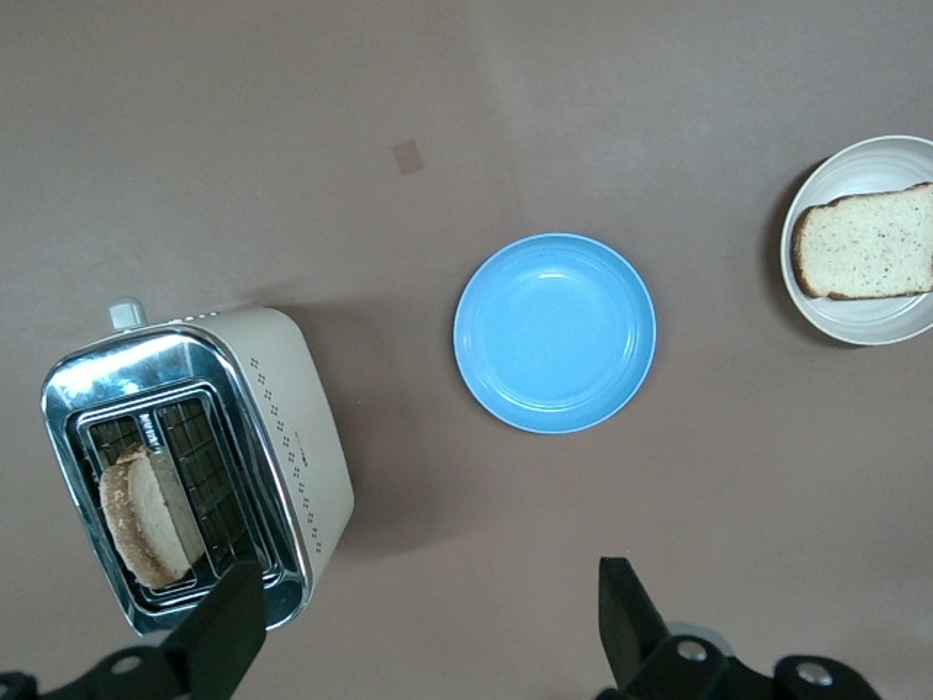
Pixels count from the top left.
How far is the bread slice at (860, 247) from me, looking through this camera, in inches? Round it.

Maybe 22 in.

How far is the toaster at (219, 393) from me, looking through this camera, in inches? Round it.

Maybe 16 in.

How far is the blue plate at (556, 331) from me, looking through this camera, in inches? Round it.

Maybe 22 in.

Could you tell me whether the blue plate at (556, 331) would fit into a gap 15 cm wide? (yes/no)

No

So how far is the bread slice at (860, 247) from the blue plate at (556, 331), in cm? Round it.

Approximately 31 cm.

